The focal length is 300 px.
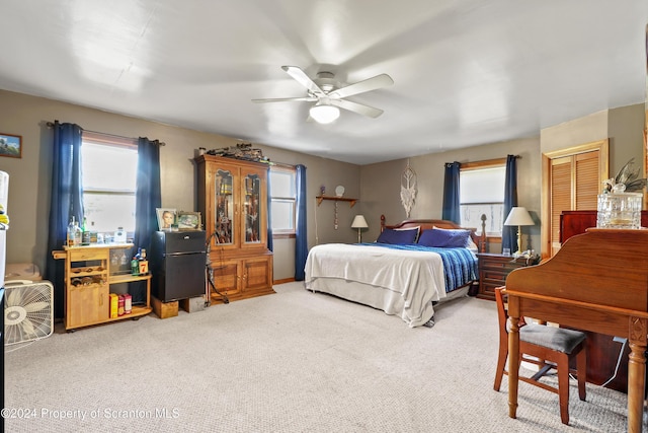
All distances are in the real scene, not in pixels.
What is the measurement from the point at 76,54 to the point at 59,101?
140cm

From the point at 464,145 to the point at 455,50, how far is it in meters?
3.29

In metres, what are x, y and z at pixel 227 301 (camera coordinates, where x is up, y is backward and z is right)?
(-1.18, -4.20, -1.34)

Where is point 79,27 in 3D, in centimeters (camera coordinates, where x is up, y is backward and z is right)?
(128, -205, -166)

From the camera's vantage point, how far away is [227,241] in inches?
175

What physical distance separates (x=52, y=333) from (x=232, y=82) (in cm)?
306

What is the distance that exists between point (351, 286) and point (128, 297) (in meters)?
2.78

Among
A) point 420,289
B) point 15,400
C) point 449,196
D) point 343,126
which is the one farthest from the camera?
point 449,196

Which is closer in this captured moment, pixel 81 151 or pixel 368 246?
pixel 81 151

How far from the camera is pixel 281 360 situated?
2494mm

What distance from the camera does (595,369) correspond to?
213 cm

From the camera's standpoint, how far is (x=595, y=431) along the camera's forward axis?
1.66 metres

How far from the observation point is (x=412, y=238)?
220 inches

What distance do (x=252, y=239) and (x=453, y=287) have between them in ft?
9.70

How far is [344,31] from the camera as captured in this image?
2062 millimetres

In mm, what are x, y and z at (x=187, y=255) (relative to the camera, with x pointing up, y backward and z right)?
(-479, -3770, -1695)

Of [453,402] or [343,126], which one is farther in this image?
[343,126]

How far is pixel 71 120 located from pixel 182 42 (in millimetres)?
2220

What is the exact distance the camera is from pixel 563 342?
1753mm

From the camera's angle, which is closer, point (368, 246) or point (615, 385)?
point (615, 385)

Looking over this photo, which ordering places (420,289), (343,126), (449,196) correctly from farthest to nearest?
(449,196) > (343,126) > (420,289)

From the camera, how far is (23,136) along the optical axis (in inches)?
125

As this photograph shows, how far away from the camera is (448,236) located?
5031mm
